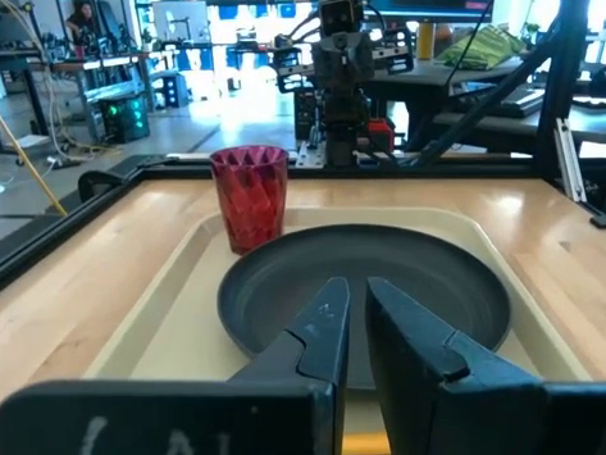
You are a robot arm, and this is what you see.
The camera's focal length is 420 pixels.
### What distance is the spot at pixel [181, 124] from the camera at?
approximately 4881 millimeters

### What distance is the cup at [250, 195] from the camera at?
approximately 459 millimeters

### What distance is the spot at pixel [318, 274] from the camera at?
approximately 428 millimeters

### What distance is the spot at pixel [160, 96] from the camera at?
approximately 5244 millimeters

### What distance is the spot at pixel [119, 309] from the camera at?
approximately 408 millimeters

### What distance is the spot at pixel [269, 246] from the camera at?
approximately 444 millimeters

